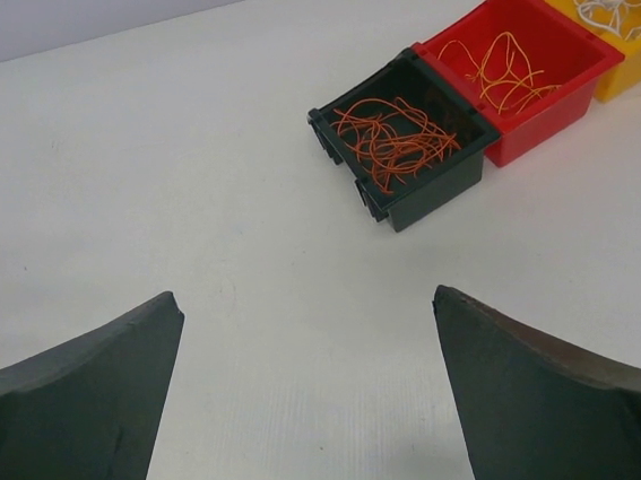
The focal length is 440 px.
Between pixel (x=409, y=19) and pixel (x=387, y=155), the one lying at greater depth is pixel (x=409, y=19).
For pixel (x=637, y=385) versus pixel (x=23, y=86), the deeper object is pixel (x=23, y=86).
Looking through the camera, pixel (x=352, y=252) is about 0.45 m away.
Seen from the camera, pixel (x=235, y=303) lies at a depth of 0.46 m.
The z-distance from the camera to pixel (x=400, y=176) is 0.45 m.
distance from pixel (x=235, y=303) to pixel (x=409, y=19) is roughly 0.41 m
